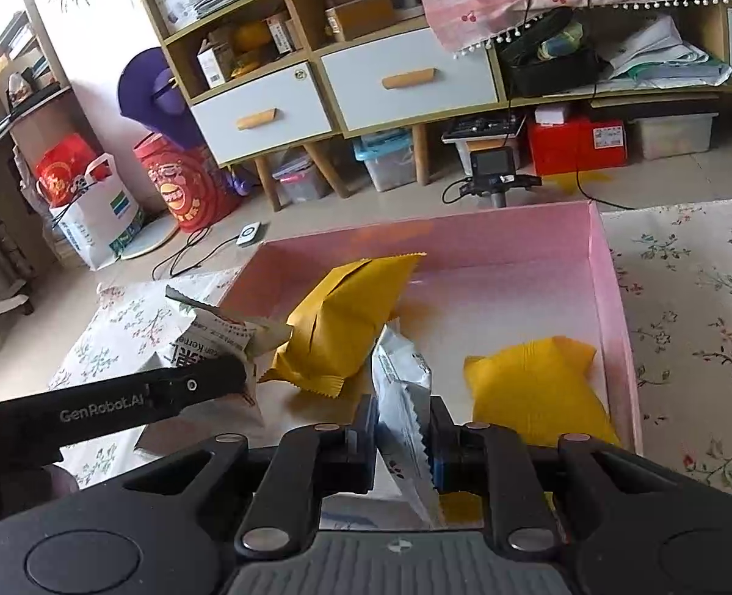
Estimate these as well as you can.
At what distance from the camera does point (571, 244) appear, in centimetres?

27.7 cm

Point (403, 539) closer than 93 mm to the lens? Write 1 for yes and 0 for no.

1

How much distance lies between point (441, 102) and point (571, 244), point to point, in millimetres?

766 mm

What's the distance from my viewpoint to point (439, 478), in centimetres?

9.2 cm

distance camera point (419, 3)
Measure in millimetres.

939 mm

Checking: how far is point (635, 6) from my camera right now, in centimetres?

66.3 cm

